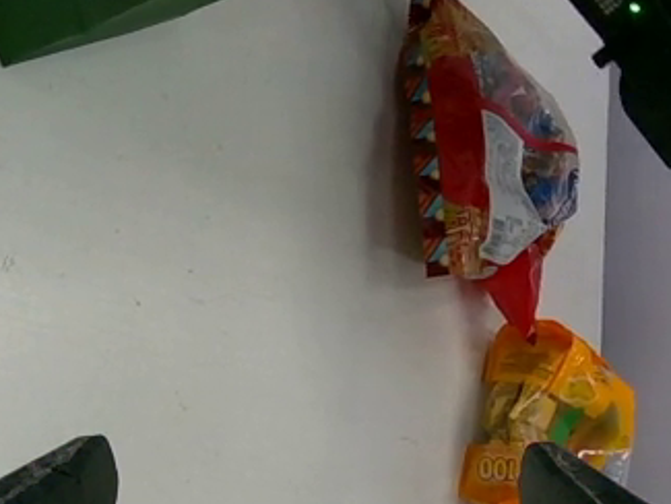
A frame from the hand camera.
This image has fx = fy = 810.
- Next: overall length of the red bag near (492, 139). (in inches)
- 8.4 in or so.
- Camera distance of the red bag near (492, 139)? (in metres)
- Roughly 0.516 m.
